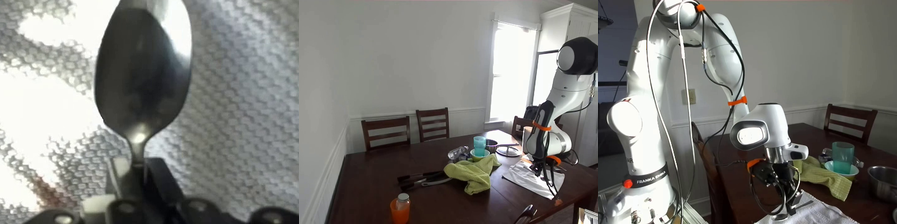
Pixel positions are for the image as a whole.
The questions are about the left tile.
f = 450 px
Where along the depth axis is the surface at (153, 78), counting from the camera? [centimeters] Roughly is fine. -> 16
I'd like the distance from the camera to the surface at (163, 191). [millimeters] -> 143
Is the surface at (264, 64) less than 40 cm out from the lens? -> yes
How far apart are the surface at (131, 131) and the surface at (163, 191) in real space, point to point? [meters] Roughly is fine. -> 0.03
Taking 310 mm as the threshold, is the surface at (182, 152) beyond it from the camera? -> no
